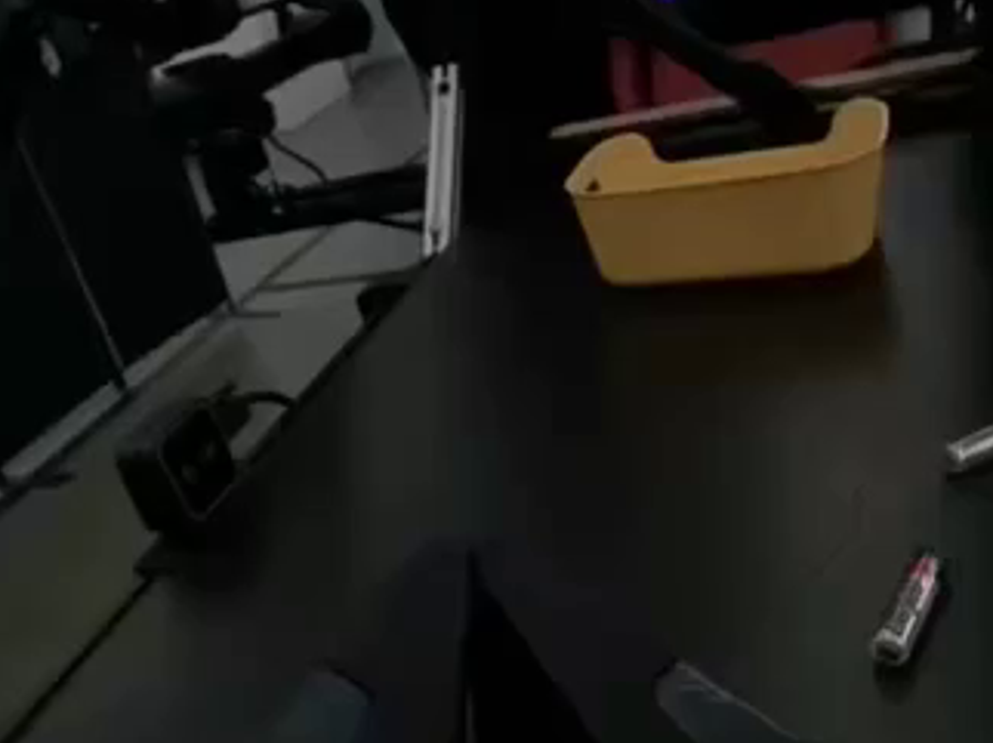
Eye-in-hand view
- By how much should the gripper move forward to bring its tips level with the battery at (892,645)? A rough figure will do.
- 5 inches.
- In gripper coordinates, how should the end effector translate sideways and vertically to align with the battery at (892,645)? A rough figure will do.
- Right 5 inches; down 4 inches.
